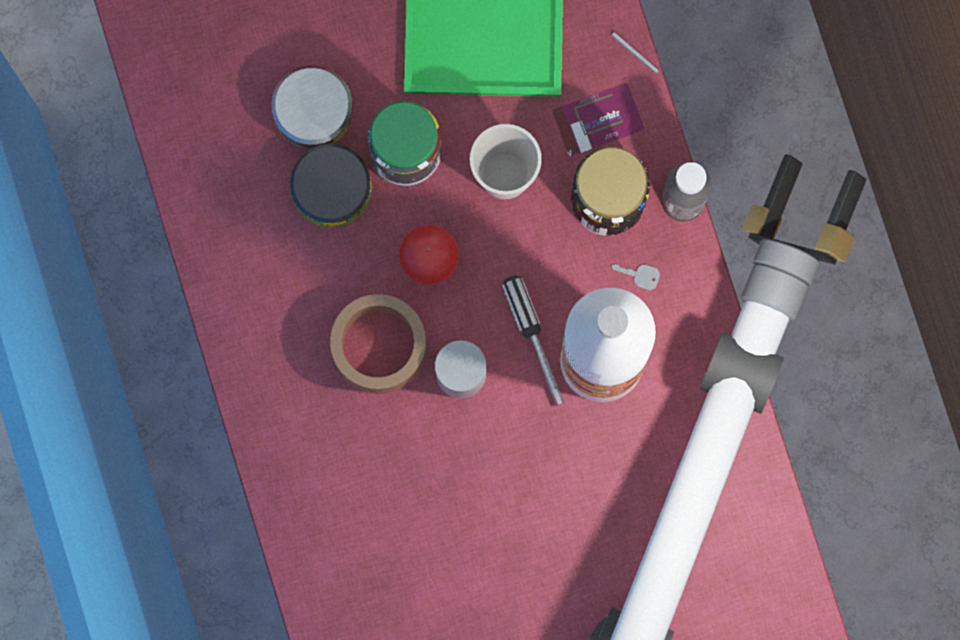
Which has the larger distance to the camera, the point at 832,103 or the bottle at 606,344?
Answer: Given the point at 832,103 and the bottle at 606,344, the farther one from the lens is the point at 832,103.
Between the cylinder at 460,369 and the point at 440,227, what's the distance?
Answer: The cylinder at 460,369 and the point at 440,227 sit about 0.5 ft from each other.
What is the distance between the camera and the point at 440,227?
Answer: The distance from the camera to the point at 440,227 is 11.7 ft.
